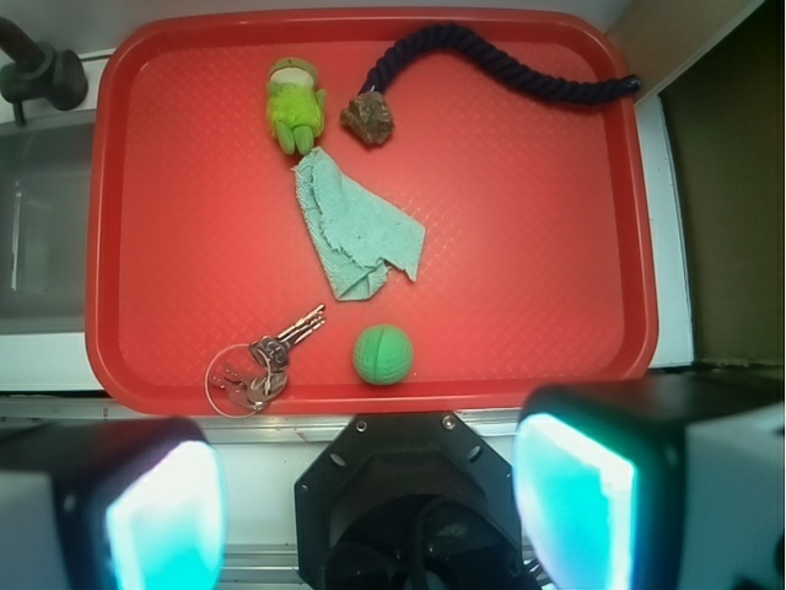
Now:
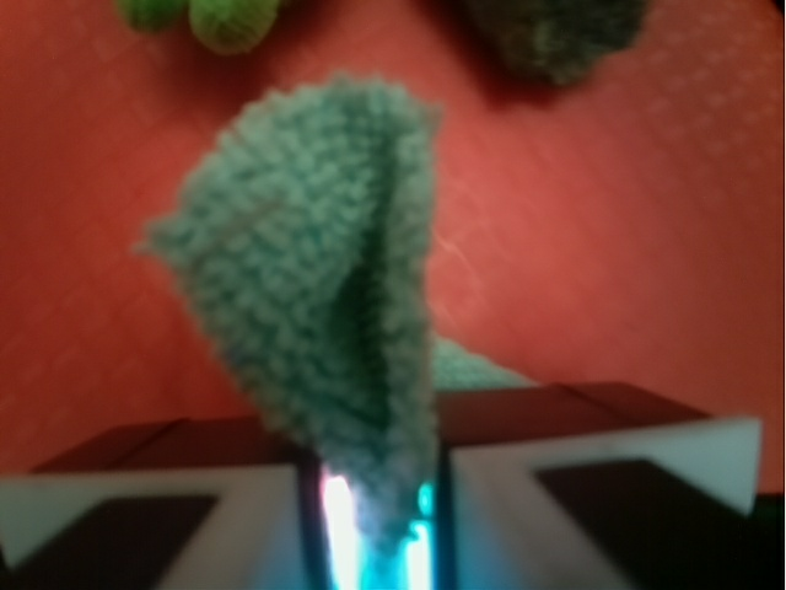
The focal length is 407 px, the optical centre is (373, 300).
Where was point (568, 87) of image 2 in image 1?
[387, 142]
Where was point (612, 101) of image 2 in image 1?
[400, 142]
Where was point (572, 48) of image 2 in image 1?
[379, 136]
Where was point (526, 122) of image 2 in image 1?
[377, 154]
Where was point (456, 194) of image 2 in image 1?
[362, 175]
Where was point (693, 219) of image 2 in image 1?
[430, 168]
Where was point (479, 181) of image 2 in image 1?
[368, 171]
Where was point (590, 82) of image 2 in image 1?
[393, 139]
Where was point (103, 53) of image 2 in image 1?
[266, 157]
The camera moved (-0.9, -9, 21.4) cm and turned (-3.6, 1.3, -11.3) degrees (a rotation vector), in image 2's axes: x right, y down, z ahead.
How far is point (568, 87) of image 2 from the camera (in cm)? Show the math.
Match in image 1: (387, 142)
Lens distortion: too large to triangulate
Depth by eye ≈ 7.6 cm
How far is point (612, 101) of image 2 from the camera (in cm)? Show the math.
Match in image 1: (400, 142)
Lens distortion: too large to triangulate
Depth by eye ≈ 7.7 cm
